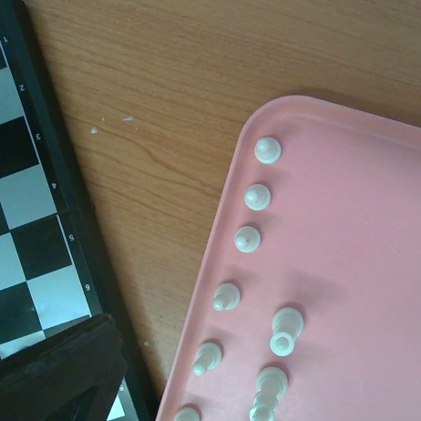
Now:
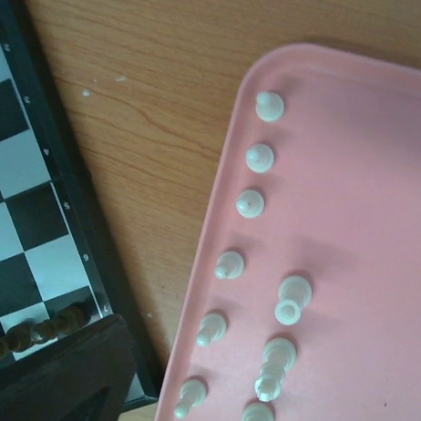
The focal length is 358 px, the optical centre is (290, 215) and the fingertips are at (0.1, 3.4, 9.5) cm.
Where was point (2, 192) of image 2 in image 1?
[8, 223]
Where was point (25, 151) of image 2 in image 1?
[32, 185]
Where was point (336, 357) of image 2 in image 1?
[326, 386]
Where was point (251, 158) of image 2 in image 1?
[250, 197]
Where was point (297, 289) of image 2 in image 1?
[290, 321]
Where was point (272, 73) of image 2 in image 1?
[270, 120]
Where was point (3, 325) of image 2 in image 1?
[0, 353]
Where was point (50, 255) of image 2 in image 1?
[52, 285]
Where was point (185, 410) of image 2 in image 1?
out of view
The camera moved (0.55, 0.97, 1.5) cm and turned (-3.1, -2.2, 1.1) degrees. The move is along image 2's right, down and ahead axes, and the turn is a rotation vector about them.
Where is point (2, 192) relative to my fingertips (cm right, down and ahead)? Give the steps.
Match in image 1: (8, 223)
Lens distortion: small
With the camera's turn undone = (8, 223) rotated by (3.1, 2.2, -1.1) degrees = (30, 209)
Parallax in x = 30 - 2 = 28 px
Pixels from centre = 30 - 290 = -260 px
Depth = (focal length * move right - pixels from centre * move ahead) / parallax = (358 * 0.55 - (-260) * 1.5) / 28 = (196.9 - (-390)) / 28 = 586.9 / 28 = 21.0 cm
Right of the camera: about -17.1 cm
Down from the camera: about -1.3 cm
From the fingertips = (right, down, depth) - fingertips = (-17.1, -1.3, 21.0) - (0.1, 3.4, 9.5) = (-17.2, -4.7, 11.5) cm
Would closing now pinch that exact spot? no
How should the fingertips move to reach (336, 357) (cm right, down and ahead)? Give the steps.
Match in image 1: (326, 386)
Lens distortion: small
With the camera's turn undone = (326, 386) rotated by (3.1, 2.2, -1.1) degrees = (342, 363)
Parallax in x = 342 - 336 = 6 px, too small to triangulate
Depth by eye: about 20.5 cm
Right of the camera = (x - centre x) * depth / focal length = (336 - 290) * 20.5 / 358 = 2.6 cm
Down from the camera = (y - centre y) * depth / focal length = (357 - 215) * 20.5 / 358 = 8.1 cm
From the fingertips = (right, down, depth) - fingertips = (2.6, 8.1, 20.5) - (0.1, 3.4, 9.5) = (2.5, 4.7, 11.0) cm
Would closing now pinch that exact spot? no
